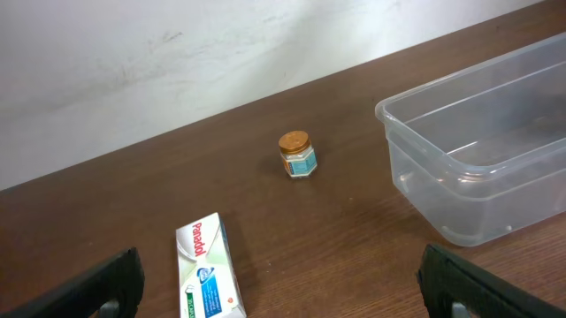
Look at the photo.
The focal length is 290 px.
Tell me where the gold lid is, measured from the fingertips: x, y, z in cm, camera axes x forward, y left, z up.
(27.3, -1.4, 5.7)
